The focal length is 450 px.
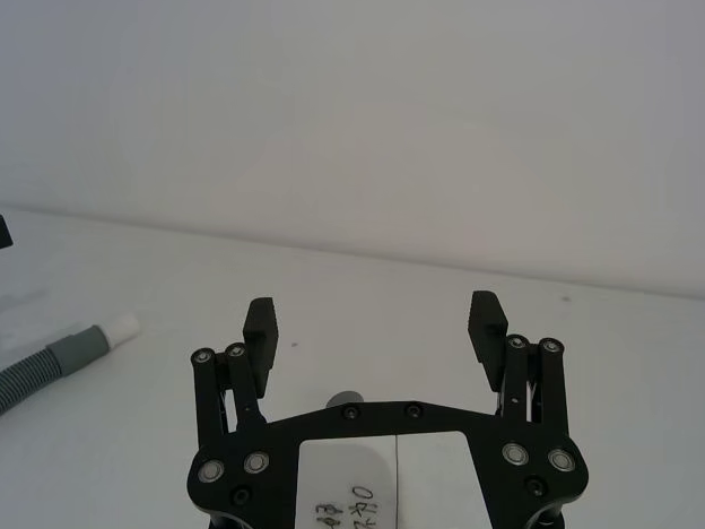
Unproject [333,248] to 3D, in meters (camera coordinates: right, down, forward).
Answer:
(-0.022, -0.020, 0.532)

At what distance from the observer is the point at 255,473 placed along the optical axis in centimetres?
10.8

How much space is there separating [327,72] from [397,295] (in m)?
0.221

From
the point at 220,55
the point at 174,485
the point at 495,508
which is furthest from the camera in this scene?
the point at 220,55

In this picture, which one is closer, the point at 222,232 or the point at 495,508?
the point at 495,508

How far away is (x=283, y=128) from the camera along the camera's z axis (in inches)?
18.18

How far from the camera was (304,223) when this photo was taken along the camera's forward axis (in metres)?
0.517

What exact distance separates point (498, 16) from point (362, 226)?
24.3cm

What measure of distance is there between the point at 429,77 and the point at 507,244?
0.654 feet

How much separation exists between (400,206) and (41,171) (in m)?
0.438

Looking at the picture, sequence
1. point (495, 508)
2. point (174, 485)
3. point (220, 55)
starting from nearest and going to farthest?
point (495, 508)
point (174, 485)
point (220, 55)

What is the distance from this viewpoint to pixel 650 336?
1.288 ft

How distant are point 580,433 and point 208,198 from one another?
44.1 centimetres

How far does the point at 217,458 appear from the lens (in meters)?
0.112

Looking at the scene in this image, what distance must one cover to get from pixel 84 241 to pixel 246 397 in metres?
0.415

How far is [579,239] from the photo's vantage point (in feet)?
1.556

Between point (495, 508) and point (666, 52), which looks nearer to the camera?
point (495, 508)

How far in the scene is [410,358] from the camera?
360 mm

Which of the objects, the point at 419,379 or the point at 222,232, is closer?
the point at 419,379

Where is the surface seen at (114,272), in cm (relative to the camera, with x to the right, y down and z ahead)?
(-22.9, 0.8, 42.6)

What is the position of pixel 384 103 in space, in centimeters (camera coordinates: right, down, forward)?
(3.1, -15.5, 42.8)

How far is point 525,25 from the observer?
0.369 m

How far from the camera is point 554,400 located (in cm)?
13.2
